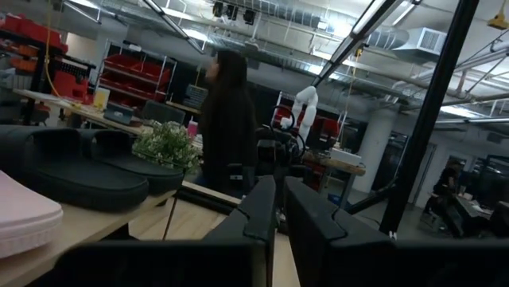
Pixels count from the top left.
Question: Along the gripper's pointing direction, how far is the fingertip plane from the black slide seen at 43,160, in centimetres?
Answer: 17.1

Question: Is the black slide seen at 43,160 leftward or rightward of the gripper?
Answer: left

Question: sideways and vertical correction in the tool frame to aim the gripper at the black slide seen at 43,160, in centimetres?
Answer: left: 25.4, down: 6.0

